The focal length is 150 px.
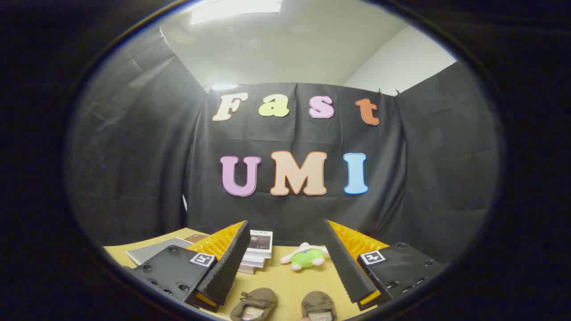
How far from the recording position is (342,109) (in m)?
1.028

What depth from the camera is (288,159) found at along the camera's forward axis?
99.6cm

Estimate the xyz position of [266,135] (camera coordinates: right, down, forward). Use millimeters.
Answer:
(-165, -262, 1047)

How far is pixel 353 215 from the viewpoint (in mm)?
856

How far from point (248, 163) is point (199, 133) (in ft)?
1.838

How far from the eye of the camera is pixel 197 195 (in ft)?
3.182

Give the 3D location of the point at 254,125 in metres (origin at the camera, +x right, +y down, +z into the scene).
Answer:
(-0.270, -0.362, 1.070)

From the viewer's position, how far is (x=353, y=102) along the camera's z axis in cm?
103.0

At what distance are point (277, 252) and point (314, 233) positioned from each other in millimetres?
333

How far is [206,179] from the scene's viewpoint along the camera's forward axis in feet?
3.289

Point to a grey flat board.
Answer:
(149, 252)

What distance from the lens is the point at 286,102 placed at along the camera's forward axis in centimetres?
108.6

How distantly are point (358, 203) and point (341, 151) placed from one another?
0.424 metres

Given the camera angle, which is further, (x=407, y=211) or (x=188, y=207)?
(x=188, y=207)

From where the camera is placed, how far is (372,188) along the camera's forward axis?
2.849ft

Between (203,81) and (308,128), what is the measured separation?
152.3 centimetres

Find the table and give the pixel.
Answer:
(286, 278)

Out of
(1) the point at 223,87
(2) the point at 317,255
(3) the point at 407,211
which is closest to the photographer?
(2) the point at 317,255

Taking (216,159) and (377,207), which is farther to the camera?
(216,159)
